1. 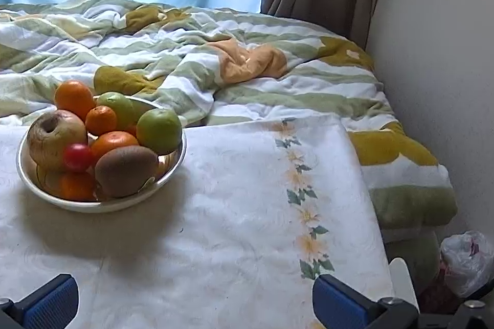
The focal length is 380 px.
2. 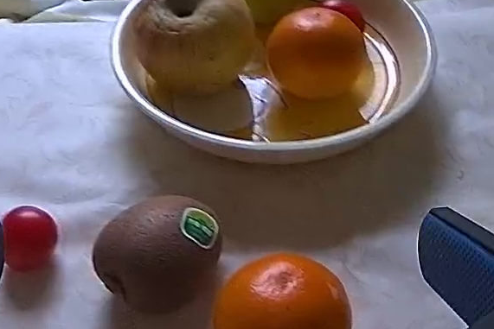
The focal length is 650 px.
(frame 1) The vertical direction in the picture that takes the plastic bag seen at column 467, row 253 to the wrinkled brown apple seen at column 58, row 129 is up.
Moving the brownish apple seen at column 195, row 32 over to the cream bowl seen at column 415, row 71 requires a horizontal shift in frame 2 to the right.
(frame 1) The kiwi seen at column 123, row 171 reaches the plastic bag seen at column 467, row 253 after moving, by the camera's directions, 67.1 cm right, 16.0 cm down and 32.0 cm forward.
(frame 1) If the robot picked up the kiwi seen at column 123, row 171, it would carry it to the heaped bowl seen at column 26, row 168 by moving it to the left in the frame.
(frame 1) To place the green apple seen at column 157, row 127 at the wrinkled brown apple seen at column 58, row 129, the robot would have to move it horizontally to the left in the image.
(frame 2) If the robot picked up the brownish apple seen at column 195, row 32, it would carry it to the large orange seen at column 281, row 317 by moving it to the right in the frame.
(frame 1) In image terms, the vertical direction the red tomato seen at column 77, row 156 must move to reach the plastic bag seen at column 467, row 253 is down.
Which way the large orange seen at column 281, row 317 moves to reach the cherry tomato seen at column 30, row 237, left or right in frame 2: left.
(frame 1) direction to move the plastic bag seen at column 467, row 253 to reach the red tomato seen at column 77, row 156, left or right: left
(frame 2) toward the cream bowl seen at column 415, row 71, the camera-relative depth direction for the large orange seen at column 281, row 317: farther
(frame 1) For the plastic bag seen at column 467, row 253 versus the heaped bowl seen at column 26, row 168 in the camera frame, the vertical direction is down.
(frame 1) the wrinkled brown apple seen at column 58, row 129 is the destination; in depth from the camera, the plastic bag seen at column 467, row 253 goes closer
